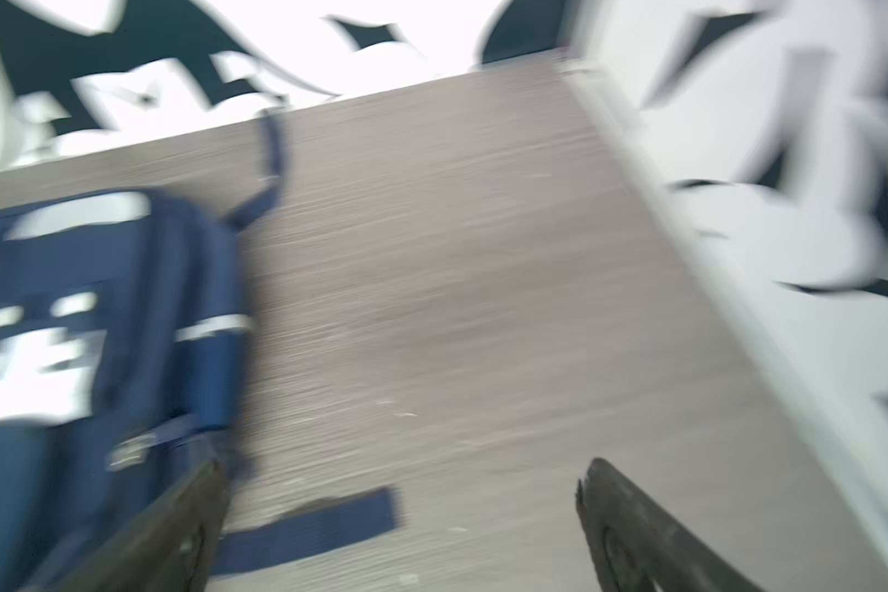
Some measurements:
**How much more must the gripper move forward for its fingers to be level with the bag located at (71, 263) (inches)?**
approximately 8.5 in

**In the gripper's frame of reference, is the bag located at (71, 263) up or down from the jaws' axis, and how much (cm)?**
down by 5.2 cm

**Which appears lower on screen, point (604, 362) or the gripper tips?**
the gripper tips

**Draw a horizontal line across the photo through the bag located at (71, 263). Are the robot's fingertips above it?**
no

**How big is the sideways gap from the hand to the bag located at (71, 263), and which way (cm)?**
left by 28.0 cm

